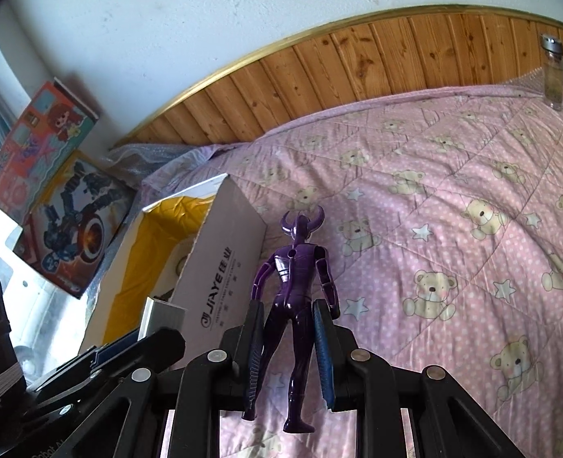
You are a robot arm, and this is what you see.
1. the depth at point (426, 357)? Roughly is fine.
0.19 metres
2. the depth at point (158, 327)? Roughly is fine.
0.11 metres
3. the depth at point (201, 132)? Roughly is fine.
0.72 metres
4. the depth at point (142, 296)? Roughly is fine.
0.40 metres
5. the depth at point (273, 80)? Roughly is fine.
0.56 metres
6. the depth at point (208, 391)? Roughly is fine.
0.06 metres
